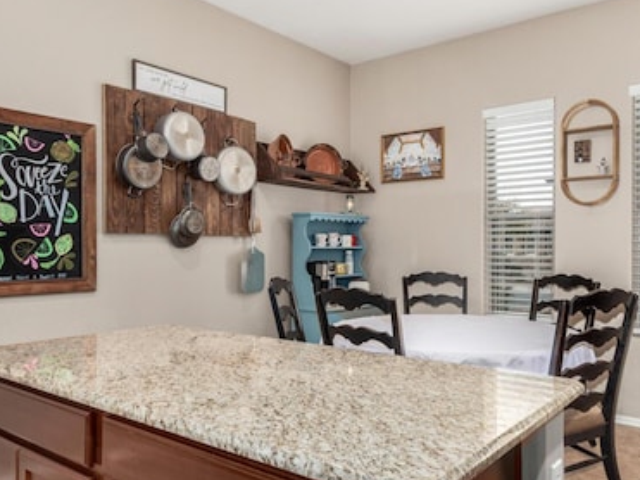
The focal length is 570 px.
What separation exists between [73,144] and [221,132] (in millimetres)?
1109

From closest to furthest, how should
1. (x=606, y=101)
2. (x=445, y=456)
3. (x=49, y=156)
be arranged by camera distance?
(x=445, y=456), (x=49, y=156), (x=606, y=101)

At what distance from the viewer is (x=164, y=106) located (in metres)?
3.74

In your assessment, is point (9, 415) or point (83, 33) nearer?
point (9, 415)

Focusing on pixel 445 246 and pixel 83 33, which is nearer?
pixel 83 33

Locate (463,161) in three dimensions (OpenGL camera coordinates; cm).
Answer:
(118, 65, -459)

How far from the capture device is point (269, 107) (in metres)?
4.55

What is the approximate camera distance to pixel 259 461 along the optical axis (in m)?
0.99

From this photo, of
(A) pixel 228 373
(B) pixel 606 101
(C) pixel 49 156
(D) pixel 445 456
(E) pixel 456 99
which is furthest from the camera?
(E) pixel 456 99

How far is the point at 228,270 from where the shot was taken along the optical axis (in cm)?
423

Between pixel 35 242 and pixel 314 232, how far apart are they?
7.29 ft

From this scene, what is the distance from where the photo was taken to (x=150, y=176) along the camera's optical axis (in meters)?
3.59

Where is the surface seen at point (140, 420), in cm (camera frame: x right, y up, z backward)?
(-35, -35, -116)

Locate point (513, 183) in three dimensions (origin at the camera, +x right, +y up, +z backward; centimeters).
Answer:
(151, 44, -438)

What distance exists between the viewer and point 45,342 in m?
1.94

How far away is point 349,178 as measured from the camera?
5005 mm

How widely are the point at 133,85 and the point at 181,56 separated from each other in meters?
0.47

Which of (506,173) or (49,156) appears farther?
(506,173)

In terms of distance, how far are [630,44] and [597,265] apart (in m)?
1.53

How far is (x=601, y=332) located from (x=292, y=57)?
132 inches

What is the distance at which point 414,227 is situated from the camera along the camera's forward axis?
4.91 metres

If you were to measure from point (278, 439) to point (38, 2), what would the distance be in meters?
3.08

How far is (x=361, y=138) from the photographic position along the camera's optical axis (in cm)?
528
